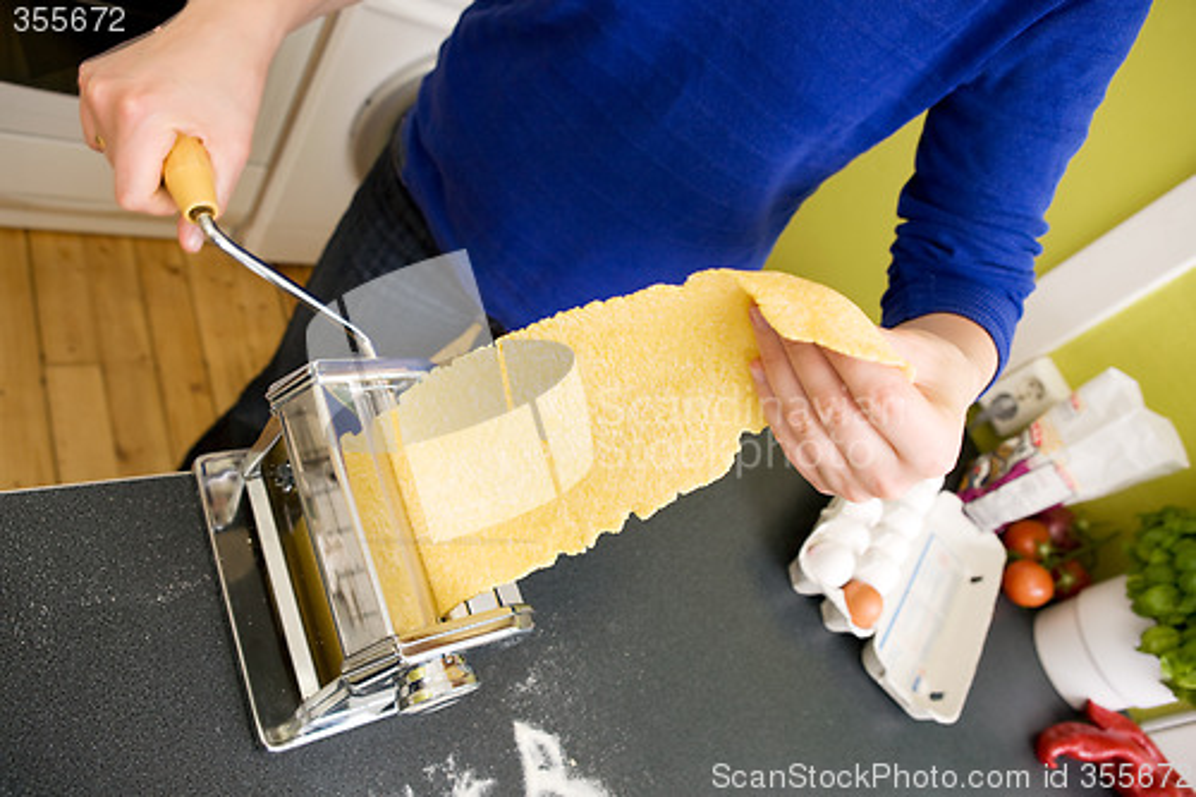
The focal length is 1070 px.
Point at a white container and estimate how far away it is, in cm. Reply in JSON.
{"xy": [1099, 652], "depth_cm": 88.4}
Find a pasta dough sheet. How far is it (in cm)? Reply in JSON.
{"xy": [618, 405], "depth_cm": 57.8}
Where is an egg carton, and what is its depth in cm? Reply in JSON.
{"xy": [907, 592], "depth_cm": 85.8}
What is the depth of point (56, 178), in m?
1.098
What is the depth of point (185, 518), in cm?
60.9
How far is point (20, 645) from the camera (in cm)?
54.7
